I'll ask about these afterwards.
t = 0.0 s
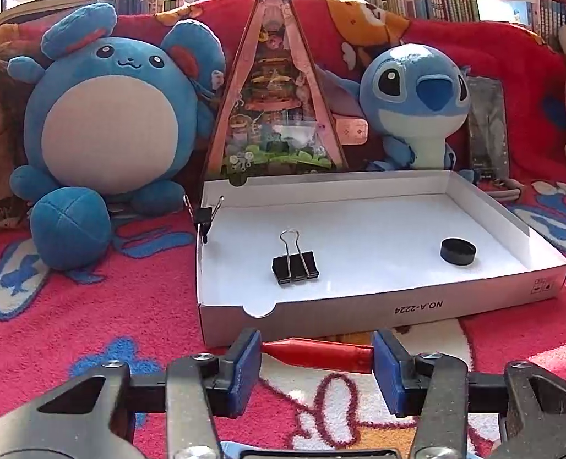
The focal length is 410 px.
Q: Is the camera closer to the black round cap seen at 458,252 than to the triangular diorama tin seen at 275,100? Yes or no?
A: yes
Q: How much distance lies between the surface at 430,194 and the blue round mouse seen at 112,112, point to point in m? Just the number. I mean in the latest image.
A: 0.378
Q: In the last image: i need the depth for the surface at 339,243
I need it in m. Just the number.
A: 0.381
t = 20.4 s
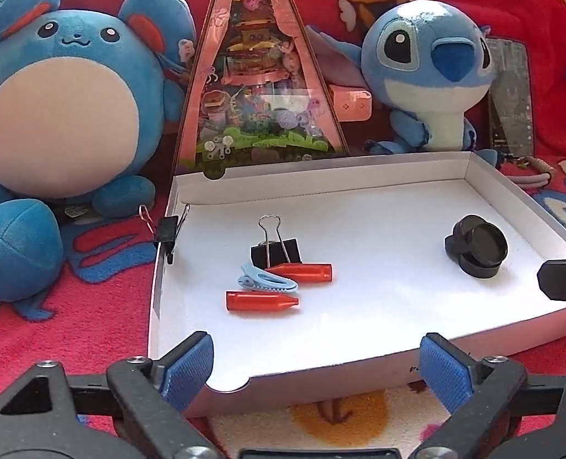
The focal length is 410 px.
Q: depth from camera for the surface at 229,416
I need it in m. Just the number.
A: 0.196
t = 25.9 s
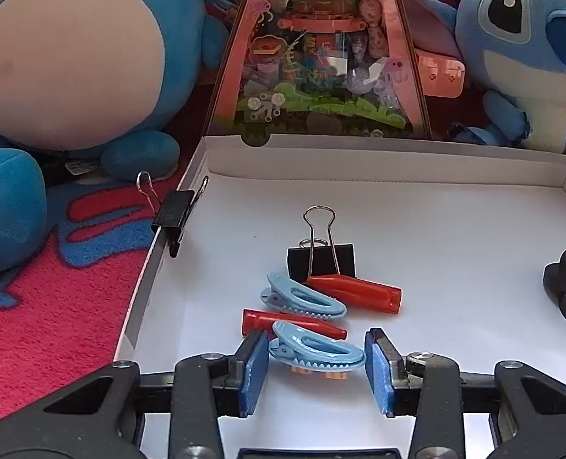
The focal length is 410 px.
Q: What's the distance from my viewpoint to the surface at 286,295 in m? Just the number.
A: 0.180
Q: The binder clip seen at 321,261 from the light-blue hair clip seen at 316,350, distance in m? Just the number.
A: 0.063
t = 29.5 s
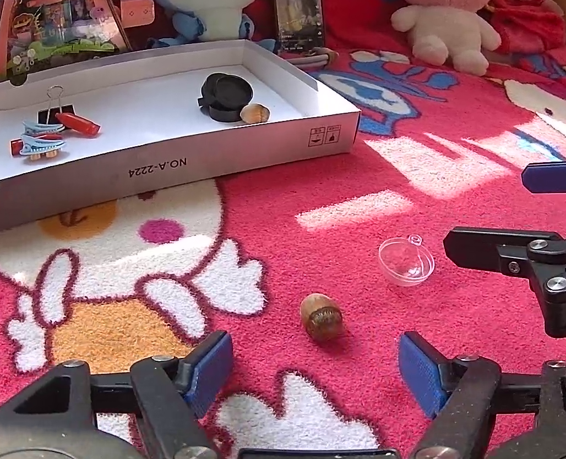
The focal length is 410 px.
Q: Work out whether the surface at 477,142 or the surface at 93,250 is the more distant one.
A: surface at 477,142
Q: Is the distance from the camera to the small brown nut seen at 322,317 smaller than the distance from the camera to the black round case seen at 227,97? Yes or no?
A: yes
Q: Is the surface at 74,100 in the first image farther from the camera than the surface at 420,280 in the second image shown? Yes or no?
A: yes
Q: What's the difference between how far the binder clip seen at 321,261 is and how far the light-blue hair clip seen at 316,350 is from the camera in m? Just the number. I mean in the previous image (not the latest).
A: 0.056
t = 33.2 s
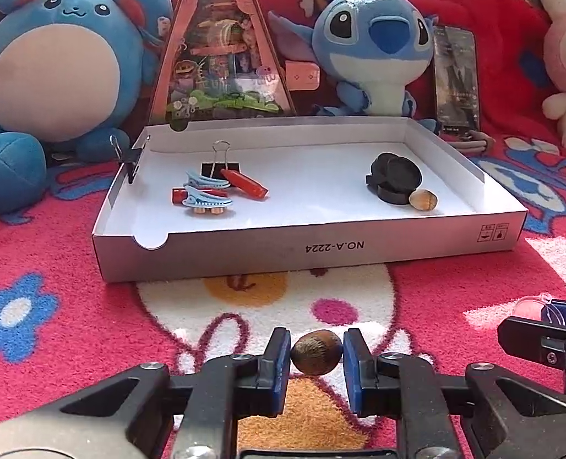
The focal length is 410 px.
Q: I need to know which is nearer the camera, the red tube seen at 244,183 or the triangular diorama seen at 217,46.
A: red tube
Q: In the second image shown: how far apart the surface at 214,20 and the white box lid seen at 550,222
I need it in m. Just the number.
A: 0.329
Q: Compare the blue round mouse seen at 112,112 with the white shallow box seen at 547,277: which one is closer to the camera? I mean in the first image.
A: white shallow box
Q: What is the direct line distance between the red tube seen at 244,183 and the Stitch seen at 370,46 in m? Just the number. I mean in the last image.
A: 0.218
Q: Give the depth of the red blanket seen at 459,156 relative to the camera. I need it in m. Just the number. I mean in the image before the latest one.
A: 0.321
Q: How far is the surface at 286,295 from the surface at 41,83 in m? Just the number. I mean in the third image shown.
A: 0.209
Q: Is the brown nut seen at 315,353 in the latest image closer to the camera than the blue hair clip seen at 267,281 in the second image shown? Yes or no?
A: yes
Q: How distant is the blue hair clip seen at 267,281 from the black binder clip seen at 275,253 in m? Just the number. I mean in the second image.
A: 0.028
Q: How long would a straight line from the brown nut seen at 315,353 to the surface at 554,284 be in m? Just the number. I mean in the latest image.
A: 0.211
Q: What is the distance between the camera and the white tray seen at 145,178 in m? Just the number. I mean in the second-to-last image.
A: 0.243
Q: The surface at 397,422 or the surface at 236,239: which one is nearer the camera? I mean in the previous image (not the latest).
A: surface at 397,422
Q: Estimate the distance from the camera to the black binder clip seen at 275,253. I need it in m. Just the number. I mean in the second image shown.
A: 0.288
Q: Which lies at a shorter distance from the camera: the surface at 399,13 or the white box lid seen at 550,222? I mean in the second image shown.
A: white box lid seen at 550,222
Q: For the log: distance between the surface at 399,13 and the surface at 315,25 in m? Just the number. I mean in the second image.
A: 0.106
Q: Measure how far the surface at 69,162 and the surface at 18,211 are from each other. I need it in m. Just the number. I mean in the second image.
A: 0.070
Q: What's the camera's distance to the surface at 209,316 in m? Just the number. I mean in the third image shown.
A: 0.188
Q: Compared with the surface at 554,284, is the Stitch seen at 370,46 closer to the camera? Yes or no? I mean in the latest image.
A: no
